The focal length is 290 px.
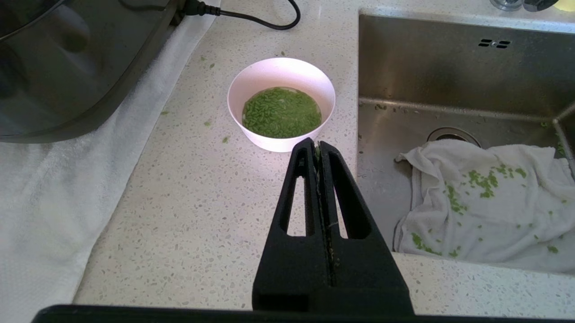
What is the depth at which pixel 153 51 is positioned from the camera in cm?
31.6

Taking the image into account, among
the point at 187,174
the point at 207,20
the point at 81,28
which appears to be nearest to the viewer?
the point at 81,28

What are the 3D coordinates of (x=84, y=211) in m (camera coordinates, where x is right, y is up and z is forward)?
(-0.199, -0.050, 0.280)

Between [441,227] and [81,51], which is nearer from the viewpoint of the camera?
[81,51]

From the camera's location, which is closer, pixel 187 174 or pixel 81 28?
pixel 81 28

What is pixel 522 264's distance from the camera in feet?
1.393

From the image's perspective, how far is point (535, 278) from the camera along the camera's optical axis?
252 millimetres

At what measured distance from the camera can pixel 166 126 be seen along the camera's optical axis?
332 millimetres

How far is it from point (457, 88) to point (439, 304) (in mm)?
431

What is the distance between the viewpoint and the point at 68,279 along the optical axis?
249 millimetres

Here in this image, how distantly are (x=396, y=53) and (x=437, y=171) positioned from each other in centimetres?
21.3

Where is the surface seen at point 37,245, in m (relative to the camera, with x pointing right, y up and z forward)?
(-0.235, -0.079, 0.268)

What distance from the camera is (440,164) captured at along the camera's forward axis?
47.9cm

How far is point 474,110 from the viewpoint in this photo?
0.566 meters

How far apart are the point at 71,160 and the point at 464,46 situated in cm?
57.7

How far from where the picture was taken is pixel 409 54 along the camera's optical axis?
1.626 ft

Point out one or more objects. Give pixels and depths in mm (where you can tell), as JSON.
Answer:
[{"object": "black cord", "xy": [261, 20]}, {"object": "bowl", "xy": [281, 104], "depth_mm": 334}, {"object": "white cloth", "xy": [485, 202], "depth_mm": 465}, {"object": "sink", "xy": [449, 72], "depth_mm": 512}]

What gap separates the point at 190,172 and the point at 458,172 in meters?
0.428
